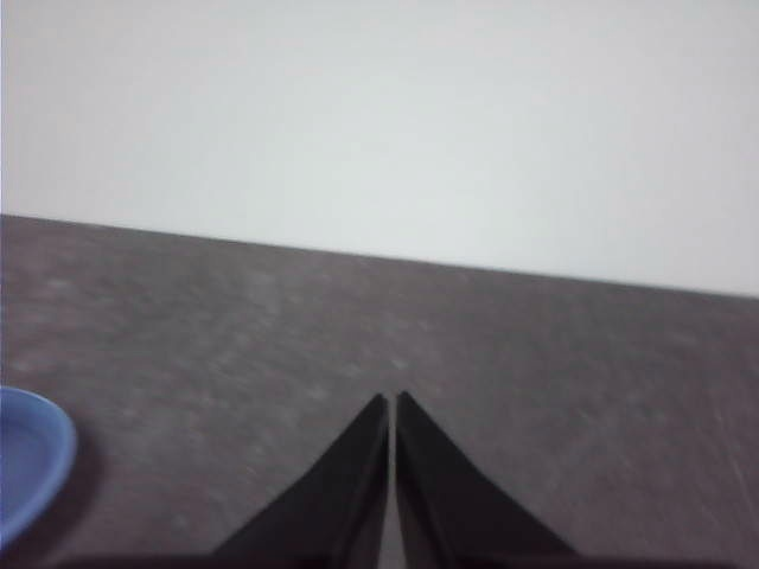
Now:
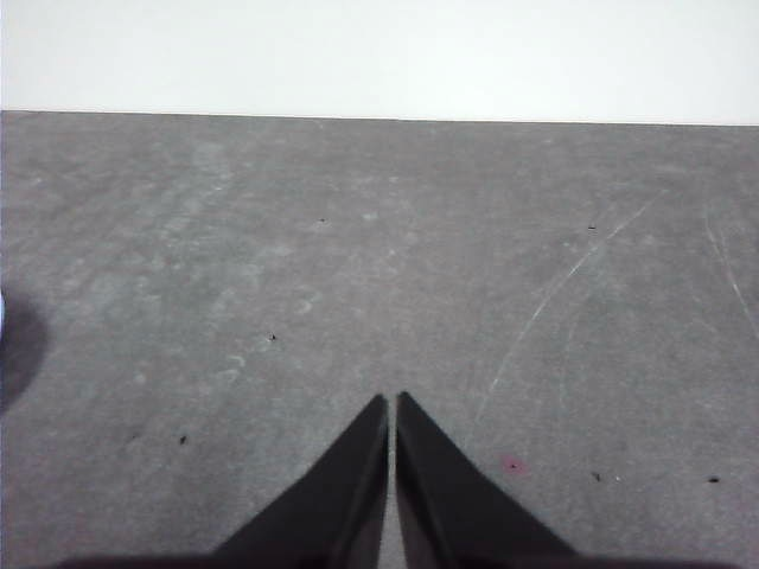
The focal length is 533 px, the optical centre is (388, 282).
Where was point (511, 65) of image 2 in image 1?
[539, 227]
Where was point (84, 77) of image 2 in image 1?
[159, 204]
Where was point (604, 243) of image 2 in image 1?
[619, 416]
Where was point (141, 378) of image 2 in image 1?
[185, 520]
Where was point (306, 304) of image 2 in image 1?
hidden
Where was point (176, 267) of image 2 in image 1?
[223, 403]
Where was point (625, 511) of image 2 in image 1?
out of view
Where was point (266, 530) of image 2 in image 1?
on the gripper
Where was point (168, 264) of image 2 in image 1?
[217, 400]
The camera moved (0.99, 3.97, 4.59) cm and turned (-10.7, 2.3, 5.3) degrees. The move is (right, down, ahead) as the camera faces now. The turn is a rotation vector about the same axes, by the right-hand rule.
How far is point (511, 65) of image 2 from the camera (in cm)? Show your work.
Match in image 1: (539, 227)
Lens distortion: small
Without the rotation = (539, 227) rotated by (10.7, -2.3, -5.3) degrees = (511, 111)
Parallax in y = 111 - 65 = 46 px
Pixels from centre = 111 - 282 = -171 px
Depth = (focal length * move down - pixels from centre * move ahead) / parallax = (533 * 3.97 - (-171) * 4.59) / 46 = (2116.01 - (-784.89)) / 46 = 2900.9 / 46 = 63.1 cm
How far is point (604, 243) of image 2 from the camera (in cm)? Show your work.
Match in image 1: (619, 416)
Lens distortion: small
Without the rotation = (619, 416) rotated by (10.7, -2.3, -5.3) degrees = (595, 293)
Parallax in y = 293 - 243 = 50 px
Pixels from centre = 293 - 282 = 11 px
Depth = (focal length * move down - pixels from centre * move ahead) / parallax = (533 * 3.97 - 11 * 4.59) / 50 = (2116.01 - 50.49) / 50 = 2065.52 / 50 = 41.3 cm
